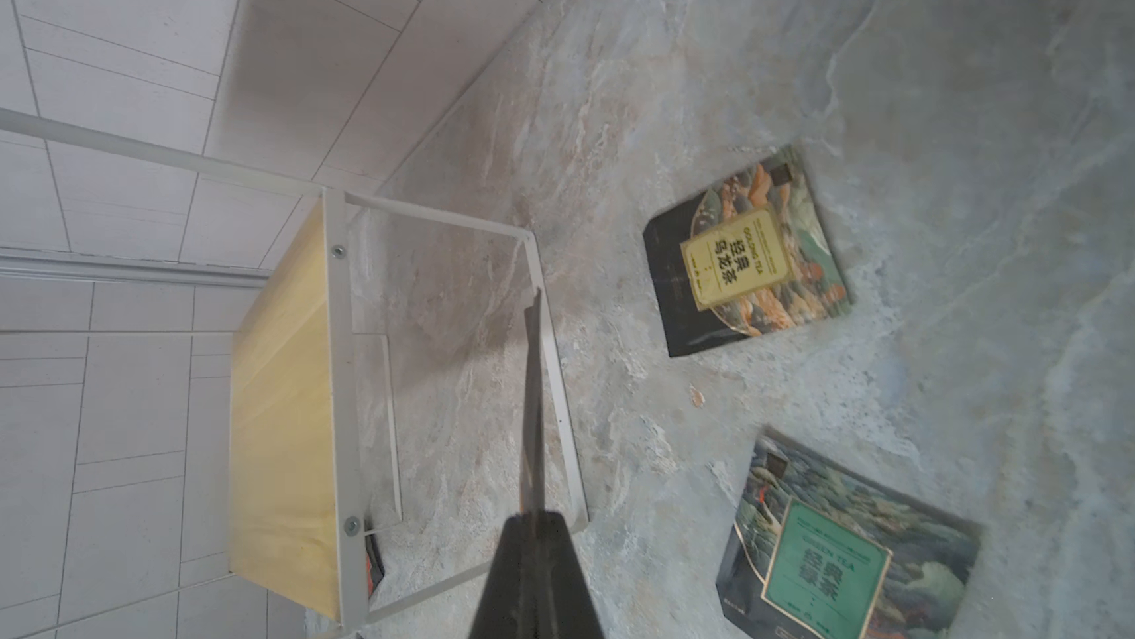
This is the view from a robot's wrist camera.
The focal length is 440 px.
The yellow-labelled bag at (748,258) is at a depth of 0.231 m.
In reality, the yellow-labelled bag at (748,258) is 0.091 m wide.
